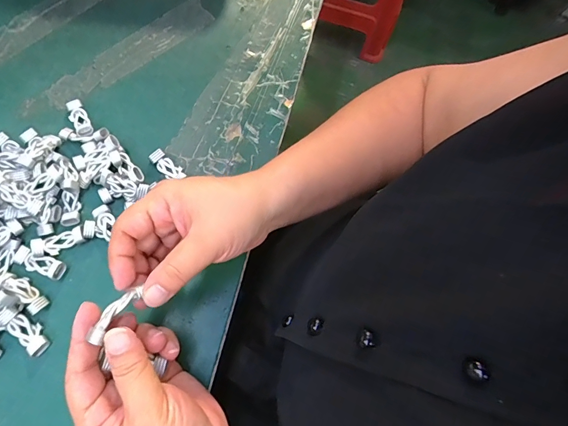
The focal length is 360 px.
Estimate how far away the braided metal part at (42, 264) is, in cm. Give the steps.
Edges: (14, 253), (64, 274)
Actual size ≈ 4.6 cm
Apparent size = √((64 - 14)² + (274 - 253)²) = 54 px
Distance from the camera = focal length · actual size / apparent size = 360 · 4.6 / 54 = 30.7 cm
